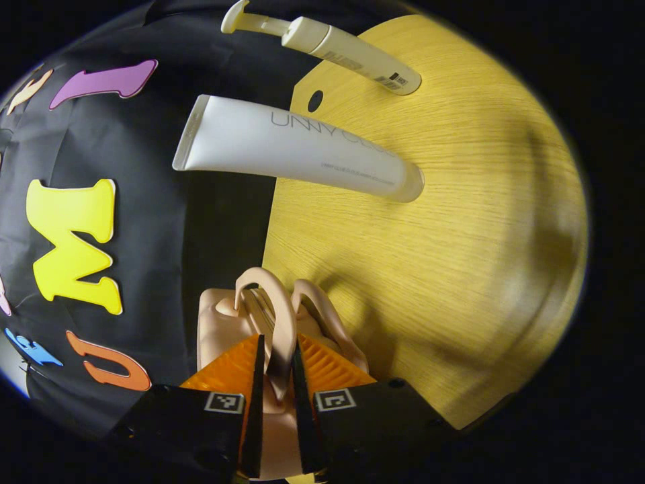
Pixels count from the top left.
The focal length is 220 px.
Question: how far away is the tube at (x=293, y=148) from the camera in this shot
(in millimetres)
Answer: 95 mm

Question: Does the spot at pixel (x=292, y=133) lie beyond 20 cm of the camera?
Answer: no

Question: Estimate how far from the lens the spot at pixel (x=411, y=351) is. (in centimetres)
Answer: 14.4 cm

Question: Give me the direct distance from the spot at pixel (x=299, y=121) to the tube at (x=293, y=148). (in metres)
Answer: 0.020 m

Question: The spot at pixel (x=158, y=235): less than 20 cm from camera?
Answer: no

